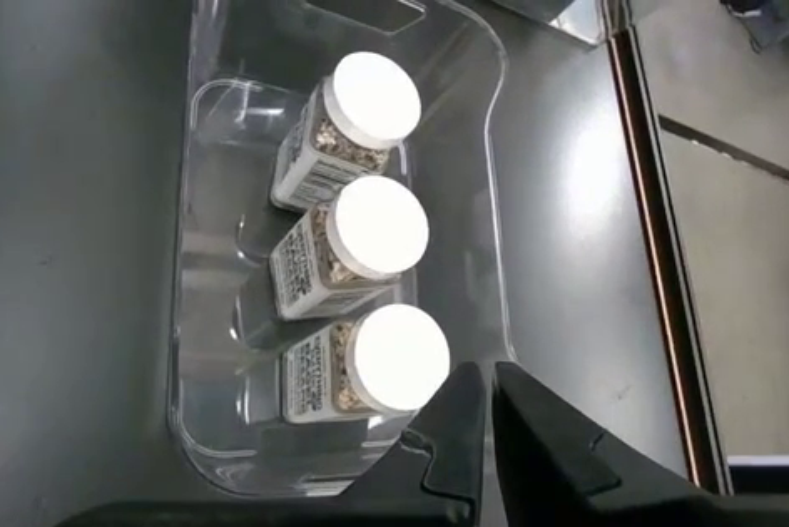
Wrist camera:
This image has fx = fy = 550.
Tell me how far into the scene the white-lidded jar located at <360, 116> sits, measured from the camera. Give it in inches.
~10.0 in
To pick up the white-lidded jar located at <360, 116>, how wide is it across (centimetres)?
~5.0 cm
